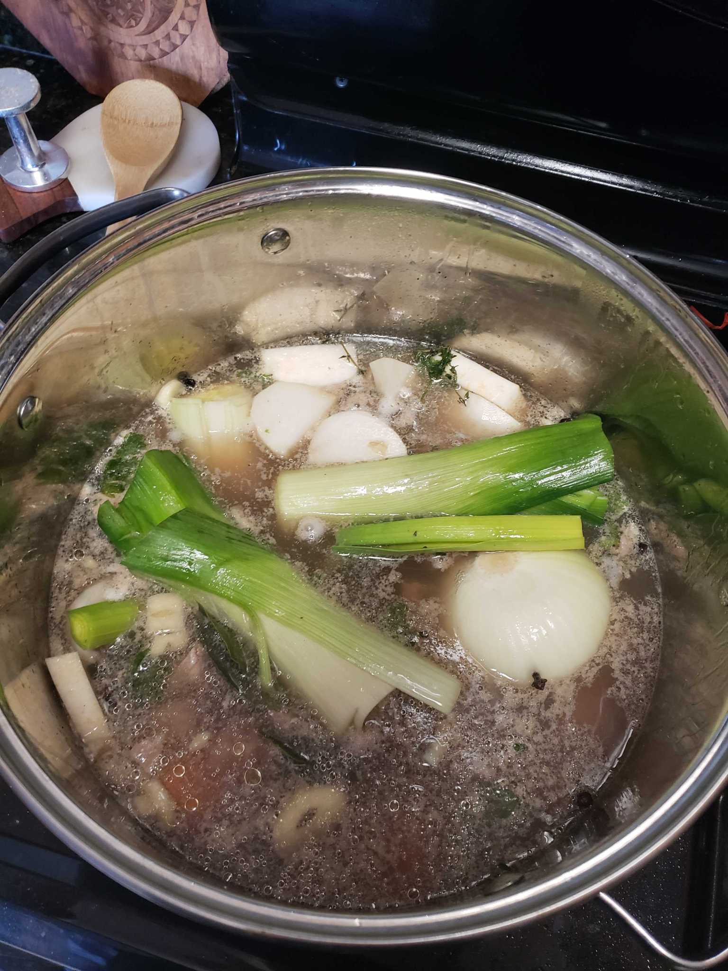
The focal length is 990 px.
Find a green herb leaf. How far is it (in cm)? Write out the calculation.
Location: (224, 651)
Opposite edges: (200, 608), (246, 689)
Apparent span = √((246 − 200)² + (689 − 608)²) = 93 px
Real span ≈ 4.8 cm
Distance = focal length × real span / apparent span = 990 × 4.8 / 93 = 51.1 cm
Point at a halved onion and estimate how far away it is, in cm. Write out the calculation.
Location: (531, 613)
Opposite edges: (451, 615), (609, 611)
Apparent span = √((609 − 451)² + (615 − 611)²) = 158 px
Real span ≈ 8.3 cm
Distance = focal length × real span / apparent span = 990 × 8.3 / 158 = 52.0 cm
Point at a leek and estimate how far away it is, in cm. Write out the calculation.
Location: (279, 600)
Opposite edges: (151, 530), (457, 693)
Apparent span = √((457 − 151)² + (693 − 530)²) = 347 px
Real span ≈ 17.8 cm
Distance = focal length × real span / apparent span = 990 × 17.8 / 347 = 50.8 cm
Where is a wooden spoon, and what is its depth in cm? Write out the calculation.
Location: (138, 132)
Opposite edges: (114, 227), (148, 79)
Apparent span = √((148 − 114)² + (227 − 79)²) = 152 px
Real span ≈ 9.7 cm
Distance = focal length × real span / apparent span = 990 × 9.7 / 152 = 63.2 cm
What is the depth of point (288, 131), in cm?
60.3
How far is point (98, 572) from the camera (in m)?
0.552
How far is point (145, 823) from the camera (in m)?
0.483
